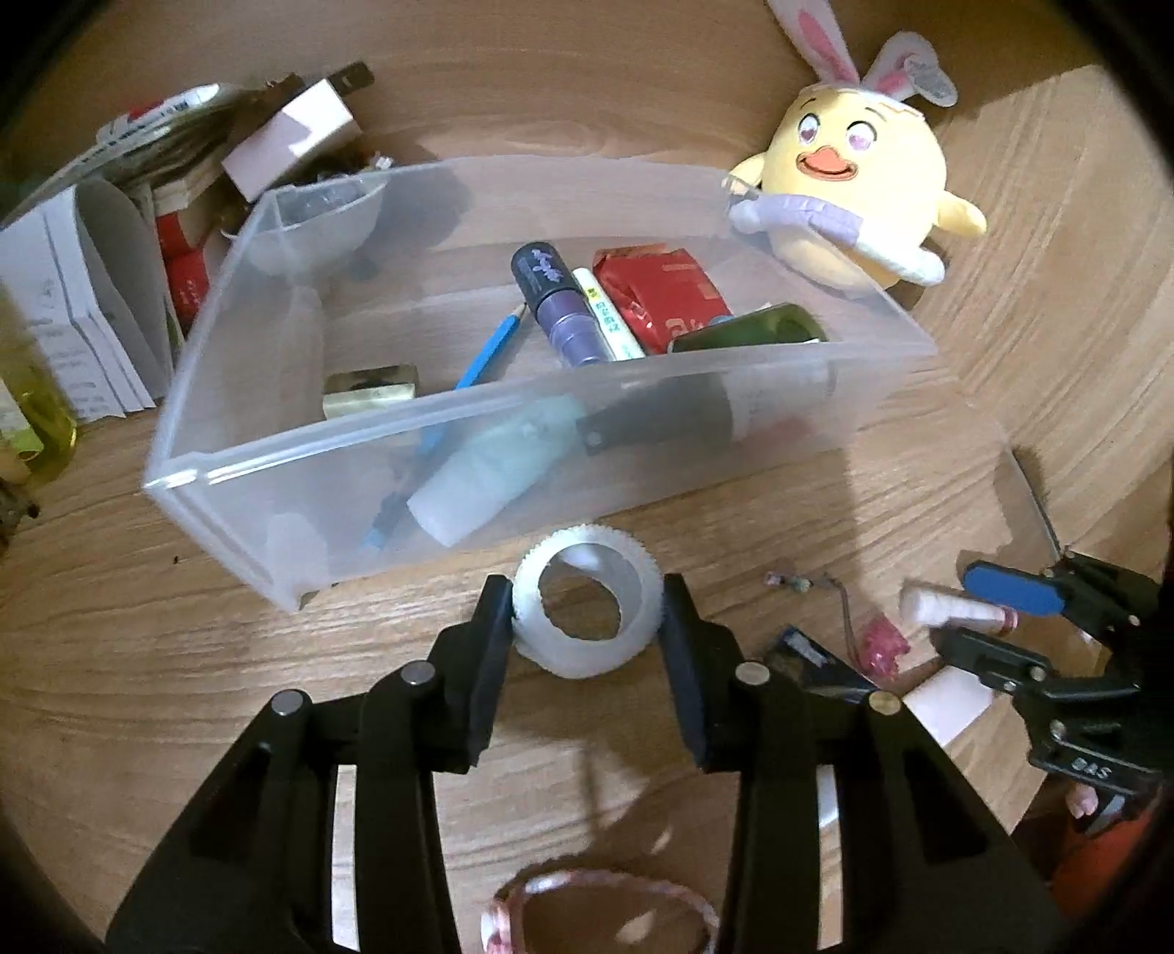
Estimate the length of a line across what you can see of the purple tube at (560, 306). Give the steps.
True span ~ 2.3 cm
Edges: (536, 320), (582, 294)
Span in the image = sqrt((582 - 536)**2 + (320 - 294)**2) = 53 px
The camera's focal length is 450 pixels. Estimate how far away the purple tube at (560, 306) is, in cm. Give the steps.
Depth = focal length * true span / span in the image = 450 * 2.3 / 53 = 19.5 cm
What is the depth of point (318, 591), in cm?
12.8
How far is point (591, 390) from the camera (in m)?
0.093
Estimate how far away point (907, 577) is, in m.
0.164
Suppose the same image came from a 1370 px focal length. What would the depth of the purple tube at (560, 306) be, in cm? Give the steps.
Depth = focal length * true span / span in the image = 1370 * 2.3 / 53 = 59.5 cm
